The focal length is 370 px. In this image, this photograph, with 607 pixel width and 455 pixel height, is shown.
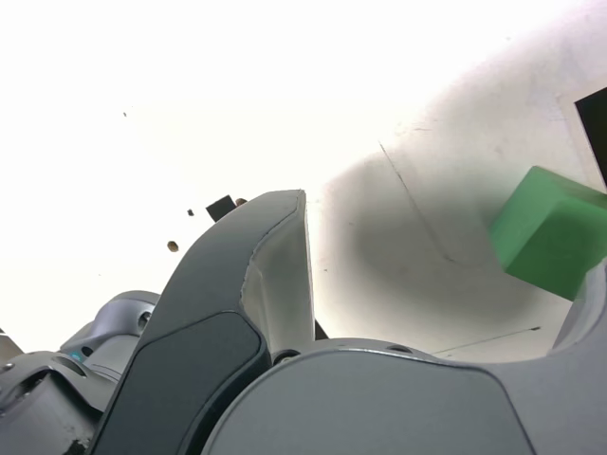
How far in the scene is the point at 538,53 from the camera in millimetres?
154

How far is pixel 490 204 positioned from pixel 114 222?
9.25 inches

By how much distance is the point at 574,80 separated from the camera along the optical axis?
15.5cm

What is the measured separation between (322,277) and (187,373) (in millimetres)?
170

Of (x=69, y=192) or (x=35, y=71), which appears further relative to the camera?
(x=69, y=192)

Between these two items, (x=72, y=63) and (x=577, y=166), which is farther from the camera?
(x=72, y=63)

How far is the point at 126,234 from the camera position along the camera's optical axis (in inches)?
10.09

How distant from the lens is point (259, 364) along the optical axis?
66mm

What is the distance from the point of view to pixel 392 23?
16.3cm

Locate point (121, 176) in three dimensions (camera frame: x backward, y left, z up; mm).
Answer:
(-236, 115, 33)

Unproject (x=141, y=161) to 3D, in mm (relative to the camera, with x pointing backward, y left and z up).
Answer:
(-228, 98, 41)

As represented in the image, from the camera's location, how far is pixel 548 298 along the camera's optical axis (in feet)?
0.654

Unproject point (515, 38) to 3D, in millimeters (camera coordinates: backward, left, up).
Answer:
(-154, -90, 80)

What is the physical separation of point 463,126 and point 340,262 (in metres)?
0.099

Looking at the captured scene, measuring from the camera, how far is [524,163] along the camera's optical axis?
174 mm

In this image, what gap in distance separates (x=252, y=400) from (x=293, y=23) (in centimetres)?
17.0

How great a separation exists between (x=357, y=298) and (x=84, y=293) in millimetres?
218

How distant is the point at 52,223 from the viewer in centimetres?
27.0

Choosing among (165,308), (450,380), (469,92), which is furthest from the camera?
(469,92)

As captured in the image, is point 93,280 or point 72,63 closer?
point 72,63

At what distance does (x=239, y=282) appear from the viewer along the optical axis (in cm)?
8.0

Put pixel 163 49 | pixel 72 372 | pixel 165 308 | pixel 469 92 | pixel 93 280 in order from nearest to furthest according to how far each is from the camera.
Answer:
pixel 165 308, pixel 469 92, pixel 163 49, pixel 72 372, pixel 93 280

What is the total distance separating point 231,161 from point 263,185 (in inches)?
0.88
